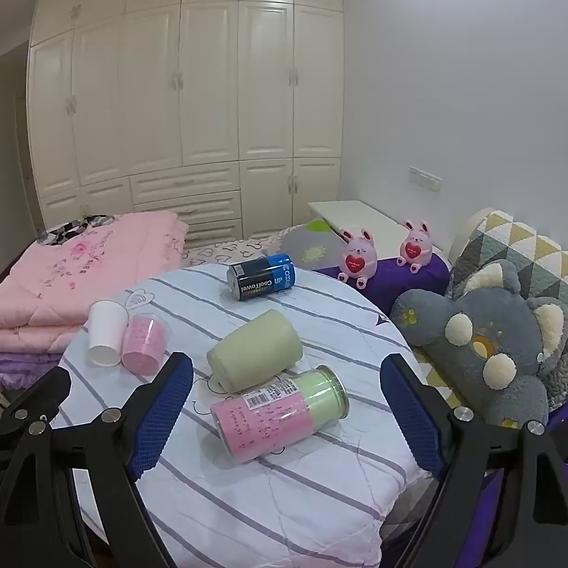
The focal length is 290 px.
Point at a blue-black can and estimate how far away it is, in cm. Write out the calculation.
Pixel: (257, 277)
Edge pixels: (229, 284), (294, 268)
Size in pixels = √((294 − 229)² + (284 − 268)²) = 67 px
Actual size ≈ 11.8 cm
Depth = focal length × actual size ÷ size in pixels = 290 × 11.8 ÷ 67 = 51.1 cm
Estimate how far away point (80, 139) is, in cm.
141.0
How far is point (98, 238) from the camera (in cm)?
111.5
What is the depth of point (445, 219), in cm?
118.1
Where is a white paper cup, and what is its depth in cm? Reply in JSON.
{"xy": [108, 317], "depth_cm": 36.6}
